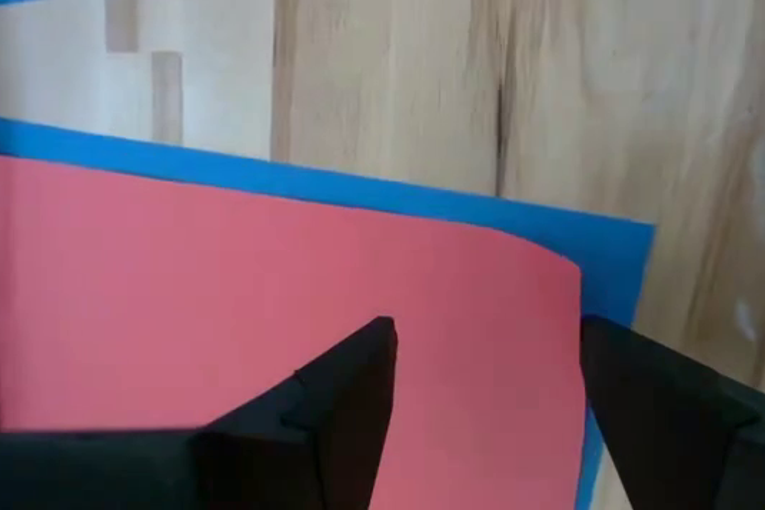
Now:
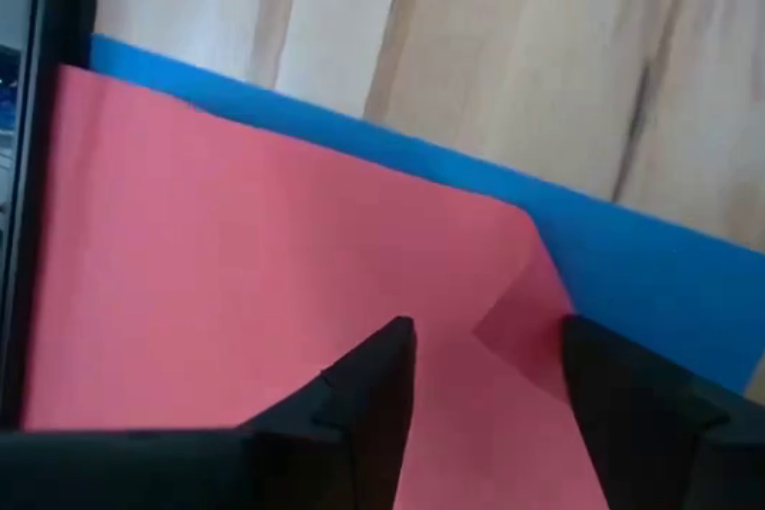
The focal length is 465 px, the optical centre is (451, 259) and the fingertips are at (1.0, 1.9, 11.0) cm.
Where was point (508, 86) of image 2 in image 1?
[391, 116]
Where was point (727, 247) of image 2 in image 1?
[593, 219]
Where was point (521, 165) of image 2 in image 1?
[416, 180]
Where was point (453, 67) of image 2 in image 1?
[341, 106]
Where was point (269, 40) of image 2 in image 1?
[167, 104]
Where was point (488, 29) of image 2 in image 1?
[363, 70]
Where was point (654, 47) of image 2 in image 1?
[502, 69]
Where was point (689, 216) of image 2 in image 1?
[559, 199]
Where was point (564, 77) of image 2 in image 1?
[435, 103]
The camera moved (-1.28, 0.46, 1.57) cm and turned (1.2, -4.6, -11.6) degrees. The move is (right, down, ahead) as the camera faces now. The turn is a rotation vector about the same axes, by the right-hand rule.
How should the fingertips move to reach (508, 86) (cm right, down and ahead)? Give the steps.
Same point in image 1: (391, 116)
Lens distortion: small
With the camera's turn undone = (391, 116) rotated by (-1.2, 4.6, 11.6) degrees = (457, 122)
Shift in x = 457 − 508 = -51 px
Pixels from centre = 457 − 451 = 6 px
Depth = (focal length × move right − pixels from centre × move ahead) ÷ shift = (465 × (-1.28) − 6 × 1.57) ÷ (-51) = (-595.2 − 9.42) ÷ (-51) = -604.62 ÷ (-51) = 11.9 cm
Right of the camera = (x − centre x) × depth ÷ focal length = (508 − 451) × 11.9 ÷ 465 = 1.5 cm
Down from the camera = (y − centre y) × depth ÷ focal length = (86 − 259) × 11.9 ÷ 465 = -4.4 cm
From the fingertips = (right, down, depth) − fingertips = (1.5, -4.4, 11.9) − (1.0, 1.9, 11.0) = (0.5, -6.3, 0.9) cm
Would the fingertips close on that exact spot? no
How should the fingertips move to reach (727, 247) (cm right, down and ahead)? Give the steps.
Same point in image 1: (593, 219)
Lens distortion: small
With the camera's turn undone = (593, 219) rotated by (-1.2, 4.6, 11.6) degrees = (639, 262)
Shift in x = 639 − 727 = -88 px
Pixels from centre = 639 − 451 = 188 px
Depth = (focal length × move right − pixels from centre × move ahead) ÷ shift = (465 × (-1.28) − 188 × 1.57) ÷ (-88) = (-595.2 − 295.16) ÷ (-88) = -890.36 ÷ (-88) = 10.1 cm
Right of the camera = (x − centre x) × depth ÷ focal length = (727 − 451) × 10.1 ÷ 465 = 6.0 cm
Down from the camera = (y − centre y) × depth ÷ focal length = (247 − 259) × 10.1 ÷ 465 = -0.3 cm
From the fingertips = (right, down, depth) − fingertips = (6.0, -0.3, 10.1) − (1.0, 1.9, 11.0) = (5.0, -2.2, -0.9) cm
Would the fingertips close on that exact spot? no
